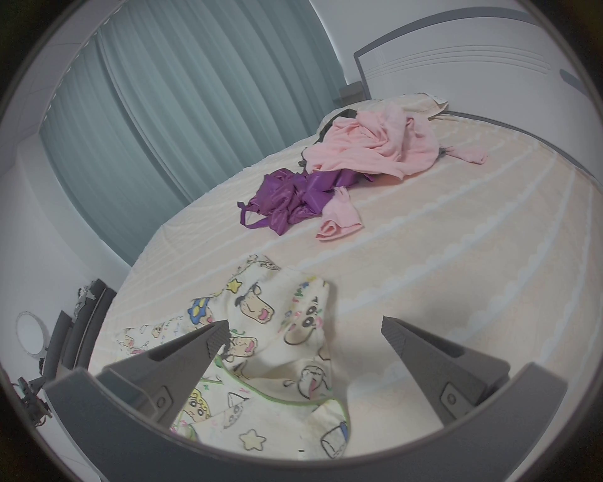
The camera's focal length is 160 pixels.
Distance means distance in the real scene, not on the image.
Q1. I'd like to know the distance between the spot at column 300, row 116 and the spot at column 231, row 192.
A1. Roughly 96.5 centimeters.

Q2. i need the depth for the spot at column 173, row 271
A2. 39.8 centimeters from the camera.

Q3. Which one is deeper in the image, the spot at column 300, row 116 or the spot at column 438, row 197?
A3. I think the spot at column 300, row 116.

